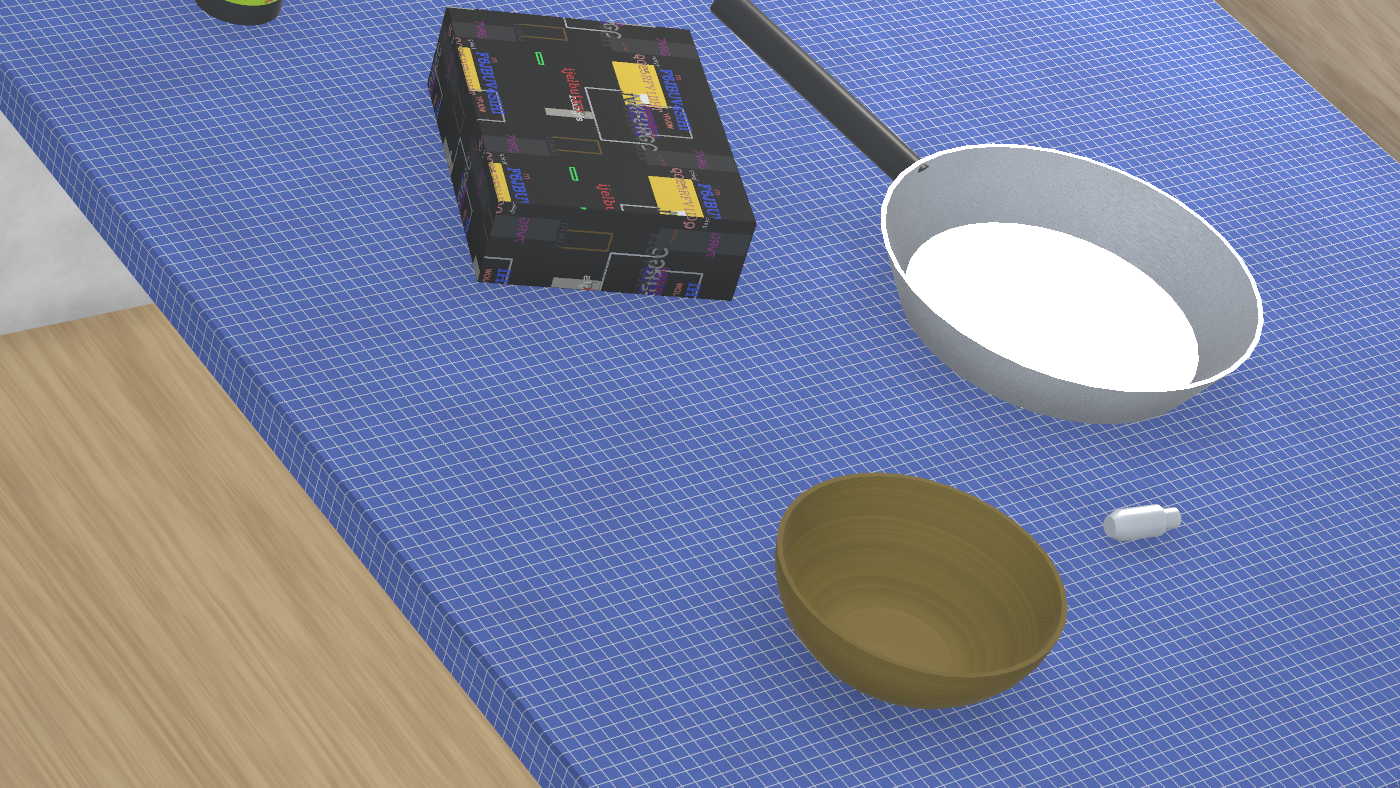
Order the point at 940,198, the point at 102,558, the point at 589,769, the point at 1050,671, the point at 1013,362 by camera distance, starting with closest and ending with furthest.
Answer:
the point at 589,769, the point at 1050,671, the point at 1013,362, the point at 940,198, the point at 102,558

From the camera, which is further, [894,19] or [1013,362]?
[894,19]

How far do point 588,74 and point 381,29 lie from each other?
0.537 feet

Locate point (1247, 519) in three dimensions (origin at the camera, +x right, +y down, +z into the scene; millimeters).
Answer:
(317, 73, 2228)

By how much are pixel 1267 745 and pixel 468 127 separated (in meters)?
0.59

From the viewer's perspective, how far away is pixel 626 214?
2.21 metres

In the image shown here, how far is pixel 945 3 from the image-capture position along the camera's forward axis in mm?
2597

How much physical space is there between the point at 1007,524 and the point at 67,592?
1.02 meters

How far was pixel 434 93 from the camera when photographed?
7.692ft

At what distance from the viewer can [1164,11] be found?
2.66m

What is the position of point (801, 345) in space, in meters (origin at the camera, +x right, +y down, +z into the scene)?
(0.059, -0.028, 2.252)

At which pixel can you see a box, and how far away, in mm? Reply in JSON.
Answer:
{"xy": [588, 156], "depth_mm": 2242}

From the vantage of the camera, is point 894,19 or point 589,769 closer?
point 589,769

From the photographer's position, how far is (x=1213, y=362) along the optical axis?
91.13 inches

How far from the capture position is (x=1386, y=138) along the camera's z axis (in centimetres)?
258.8

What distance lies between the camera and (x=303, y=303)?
7.099ft

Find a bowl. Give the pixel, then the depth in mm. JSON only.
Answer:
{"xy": [916, 589], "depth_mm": 2088}

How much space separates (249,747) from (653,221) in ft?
2.41

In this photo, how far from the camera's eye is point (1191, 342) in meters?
2.35
